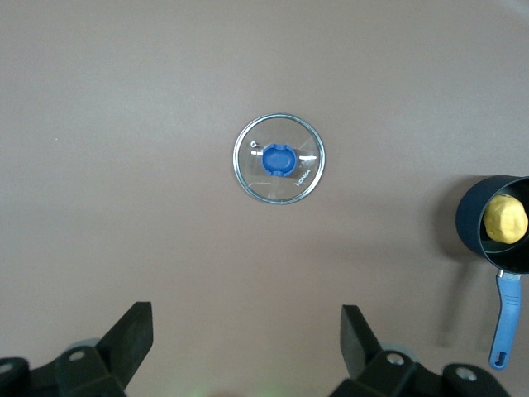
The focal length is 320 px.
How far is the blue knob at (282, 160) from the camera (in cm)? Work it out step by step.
Physical span: about 5.9 cm
Opposite edges: (262, 158), (296, 162)
Span in the image = sqrt((296 - 262)^2 + (162 - 158)^2) = 34 px
Depth = focal length * physical span / span in the image = 320 * 5.9 / 34 = 55.5 cm
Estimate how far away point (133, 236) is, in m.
0.65
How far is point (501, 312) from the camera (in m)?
0.56
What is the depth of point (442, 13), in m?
0.56
